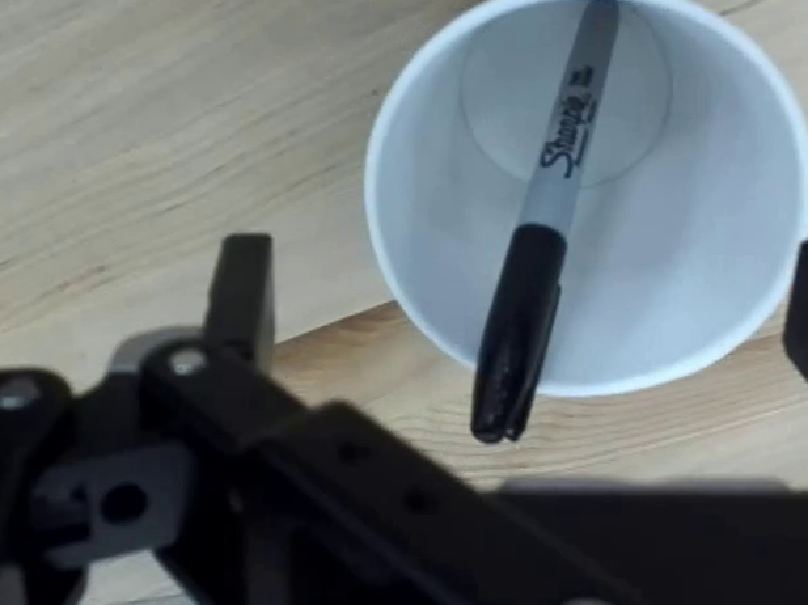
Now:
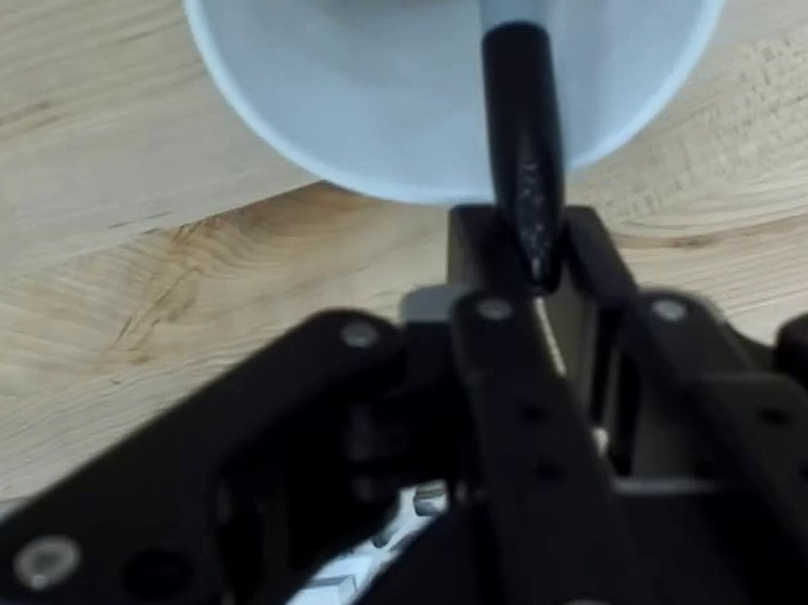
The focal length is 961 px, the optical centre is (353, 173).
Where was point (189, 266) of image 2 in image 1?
hidden
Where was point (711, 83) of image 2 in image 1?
hidden
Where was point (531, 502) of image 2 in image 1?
on the gripper
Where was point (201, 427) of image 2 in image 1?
on the gripper
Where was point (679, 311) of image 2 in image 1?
on the gripper
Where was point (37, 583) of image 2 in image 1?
on the gripper
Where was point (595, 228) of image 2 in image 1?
on the gripper
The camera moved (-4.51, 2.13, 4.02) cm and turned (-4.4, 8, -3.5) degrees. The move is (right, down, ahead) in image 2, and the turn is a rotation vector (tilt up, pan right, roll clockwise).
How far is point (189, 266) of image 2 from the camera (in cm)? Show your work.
In image 1: hidden, so can't triangulate
Depth ≈ 30.7 cm
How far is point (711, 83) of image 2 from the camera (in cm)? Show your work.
In image 1: hidden, so can't triangulate
Depth ≈ 27.4 cm
